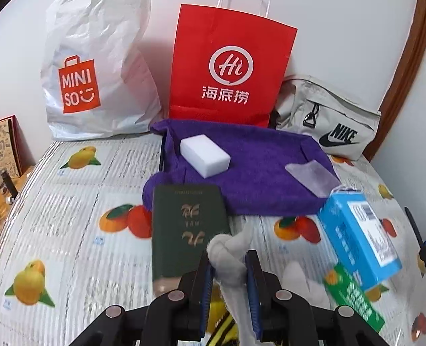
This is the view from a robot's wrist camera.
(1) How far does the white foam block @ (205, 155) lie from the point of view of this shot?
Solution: About 0.329 m.
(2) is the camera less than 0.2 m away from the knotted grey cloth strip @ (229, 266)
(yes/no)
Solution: yes
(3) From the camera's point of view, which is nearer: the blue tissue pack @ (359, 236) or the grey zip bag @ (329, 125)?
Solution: The blue tissue pack is nearer.
